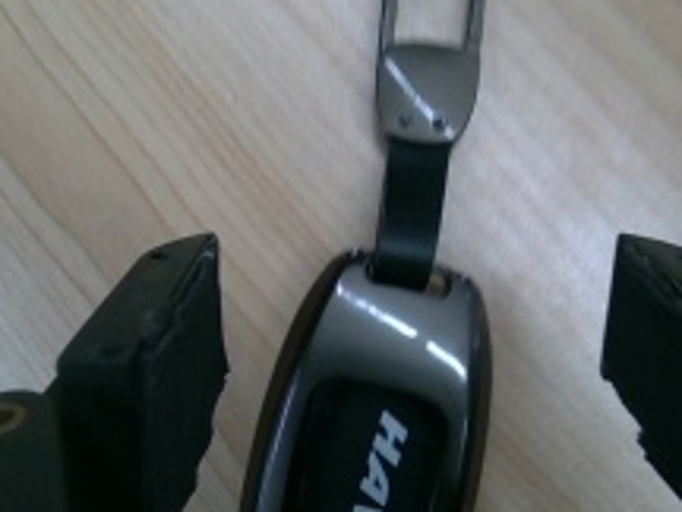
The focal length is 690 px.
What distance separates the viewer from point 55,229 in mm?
146

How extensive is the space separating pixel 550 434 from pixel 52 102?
125mm

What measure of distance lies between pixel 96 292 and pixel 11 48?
2.25 inches

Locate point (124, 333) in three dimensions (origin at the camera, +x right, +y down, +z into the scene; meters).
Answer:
(-0.022, 0.008, 0.072)

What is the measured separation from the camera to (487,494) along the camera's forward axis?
0.136 meters

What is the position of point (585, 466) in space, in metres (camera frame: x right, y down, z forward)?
(0.049, 0.042, 0.136)

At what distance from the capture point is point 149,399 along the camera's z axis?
67 millimetres

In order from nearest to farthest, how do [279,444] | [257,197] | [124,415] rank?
[124,415] < [279,444] < [257,197]

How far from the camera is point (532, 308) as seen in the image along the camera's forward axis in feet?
0.455

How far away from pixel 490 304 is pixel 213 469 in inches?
2.57

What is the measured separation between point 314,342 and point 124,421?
0.060m

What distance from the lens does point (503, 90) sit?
14.3 cm

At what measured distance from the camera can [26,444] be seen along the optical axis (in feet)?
0.206

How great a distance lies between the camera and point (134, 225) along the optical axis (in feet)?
0.475

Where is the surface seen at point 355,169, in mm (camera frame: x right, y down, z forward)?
(3, -18, 143)

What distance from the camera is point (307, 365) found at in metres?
0.123

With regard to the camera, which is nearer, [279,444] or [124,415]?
[124,415]

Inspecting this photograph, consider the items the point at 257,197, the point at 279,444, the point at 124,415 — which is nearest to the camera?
the point at 124,415

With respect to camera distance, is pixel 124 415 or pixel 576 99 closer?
pixel 124 415

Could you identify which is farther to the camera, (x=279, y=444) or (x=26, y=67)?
(x=26, y=67)

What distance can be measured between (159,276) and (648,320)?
0.197ft

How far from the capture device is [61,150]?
0.147 meters
